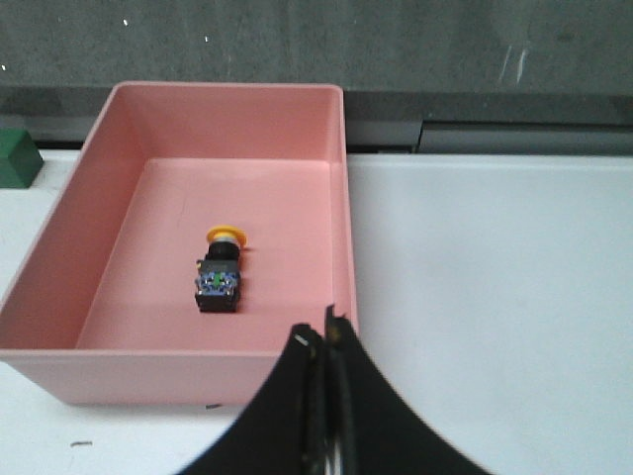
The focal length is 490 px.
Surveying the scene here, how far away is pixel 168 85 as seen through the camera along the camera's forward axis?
1.666ft

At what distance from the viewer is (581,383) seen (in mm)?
407

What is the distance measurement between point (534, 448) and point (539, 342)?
9.5 cm

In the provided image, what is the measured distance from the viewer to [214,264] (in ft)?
1.438

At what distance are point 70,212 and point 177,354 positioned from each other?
18.3cm

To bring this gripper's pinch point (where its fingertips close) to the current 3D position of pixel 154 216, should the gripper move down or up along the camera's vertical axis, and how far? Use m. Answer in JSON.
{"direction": "up", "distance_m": 0.042}

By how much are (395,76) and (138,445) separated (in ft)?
1.446

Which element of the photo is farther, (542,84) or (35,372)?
(542,84)

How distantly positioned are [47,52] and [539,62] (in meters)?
0.574

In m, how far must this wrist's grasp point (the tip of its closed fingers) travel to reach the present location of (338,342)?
0.020

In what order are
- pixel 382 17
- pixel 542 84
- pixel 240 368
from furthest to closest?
pixel 382 17 → pixel 542 84 → pixel 240 368

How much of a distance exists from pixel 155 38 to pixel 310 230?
1.025ft

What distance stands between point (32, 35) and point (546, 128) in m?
0.628

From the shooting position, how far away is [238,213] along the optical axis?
0.527 m

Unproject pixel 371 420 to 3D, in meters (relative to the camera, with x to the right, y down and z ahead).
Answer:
(0.009, 0.029, 0.073)

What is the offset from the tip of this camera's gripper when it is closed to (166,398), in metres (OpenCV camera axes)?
(-0.115, 0.099, 0.257)

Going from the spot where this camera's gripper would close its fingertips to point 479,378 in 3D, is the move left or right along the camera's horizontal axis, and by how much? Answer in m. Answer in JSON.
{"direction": "right", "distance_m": 0.135}

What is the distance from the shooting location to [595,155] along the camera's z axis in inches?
23.95

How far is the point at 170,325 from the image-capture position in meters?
0.432

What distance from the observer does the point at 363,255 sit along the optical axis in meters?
0.493

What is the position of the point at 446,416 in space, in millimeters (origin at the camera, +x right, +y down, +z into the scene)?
(105, 150, 387)

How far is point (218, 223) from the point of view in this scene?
1.692 feet

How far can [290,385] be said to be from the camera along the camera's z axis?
0.084m

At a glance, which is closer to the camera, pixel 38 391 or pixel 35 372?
pixel 35 372

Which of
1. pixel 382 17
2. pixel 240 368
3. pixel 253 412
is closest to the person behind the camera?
pixel 253 412

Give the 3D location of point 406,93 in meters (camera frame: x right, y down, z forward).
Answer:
(0.101, -0.145, 0.535)

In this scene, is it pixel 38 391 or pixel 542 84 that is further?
pixel 542 84
